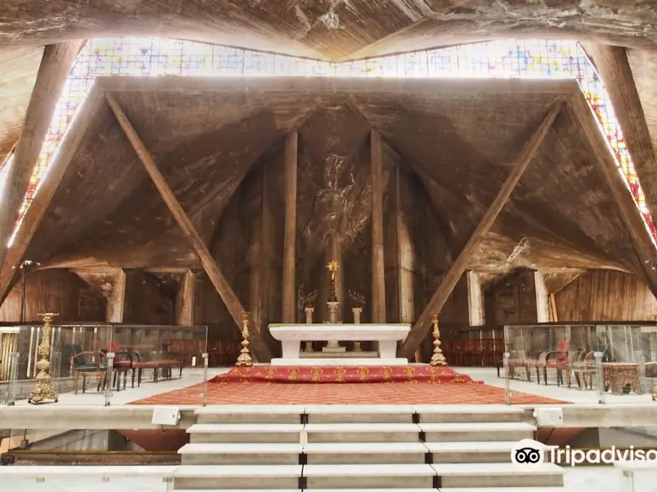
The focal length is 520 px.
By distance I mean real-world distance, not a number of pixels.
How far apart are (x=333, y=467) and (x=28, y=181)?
25.8 ft

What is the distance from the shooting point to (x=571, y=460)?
4.94m

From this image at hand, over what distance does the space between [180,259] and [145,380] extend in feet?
20.0

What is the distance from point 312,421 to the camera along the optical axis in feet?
15.6

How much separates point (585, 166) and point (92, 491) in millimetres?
10140

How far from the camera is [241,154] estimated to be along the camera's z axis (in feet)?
41.8

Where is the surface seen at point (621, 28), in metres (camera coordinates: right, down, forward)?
(4.02, -2.99, 7.18)

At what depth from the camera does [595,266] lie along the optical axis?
13338 millimetres

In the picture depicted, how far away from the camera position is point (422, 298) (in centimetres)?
1439

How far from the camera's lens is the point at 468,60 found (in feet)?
39.3

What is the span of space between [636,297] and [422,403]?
40.3 ft

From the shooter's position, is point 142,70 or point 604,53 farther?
point 142,70

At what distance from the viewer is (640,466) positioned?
136 inches

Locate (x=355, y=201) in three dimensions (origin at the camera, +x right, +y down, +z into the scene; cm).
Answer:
(71, -119, 1382)

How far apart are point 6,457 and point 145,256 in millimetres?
8584

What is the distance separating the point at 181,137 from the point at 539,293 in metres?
9.79

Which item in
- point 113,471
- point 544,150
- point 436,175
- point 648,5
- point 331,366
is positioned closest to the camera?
point 113,471

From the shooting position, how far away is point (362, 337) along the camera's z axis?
9378 millimetres

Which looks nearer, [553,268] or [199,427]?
[199,427]

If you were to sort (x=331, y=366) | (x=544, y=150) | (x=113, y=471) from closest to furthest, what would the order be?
(x=113, y=471), (x=331, y=366), (x=544, y=150)

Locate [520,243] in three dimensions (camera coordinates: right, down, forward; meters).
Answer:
(4.90, -0.05, 13.36)

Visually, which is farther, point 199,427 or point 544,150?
point 544,150

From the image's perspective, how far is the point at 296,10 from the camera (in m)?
7.45
